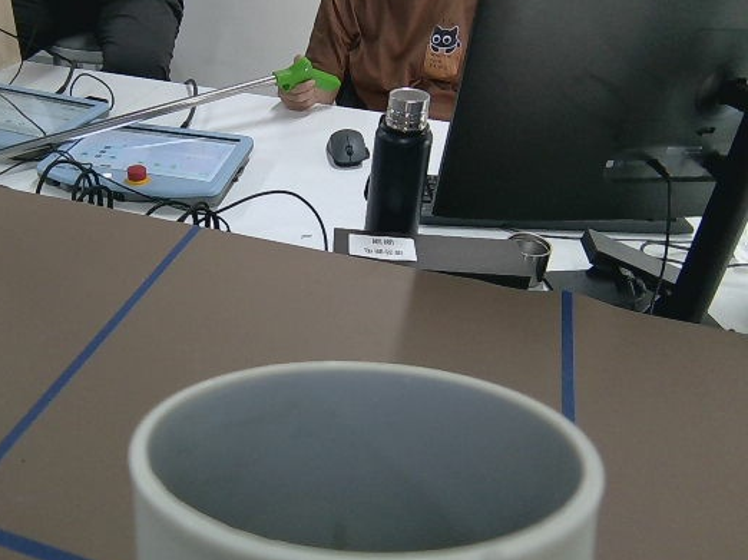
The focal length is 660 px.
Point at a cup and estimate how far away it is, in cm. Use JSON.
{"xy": [310, 477], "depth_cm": 15.7}
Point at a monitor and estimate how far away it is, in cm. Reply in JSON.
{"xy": [609, 37], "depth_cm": 61.5}
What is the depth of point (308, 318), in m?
0.624
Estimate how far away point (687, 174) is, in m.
0.718
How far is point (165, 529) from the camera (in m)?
0.107
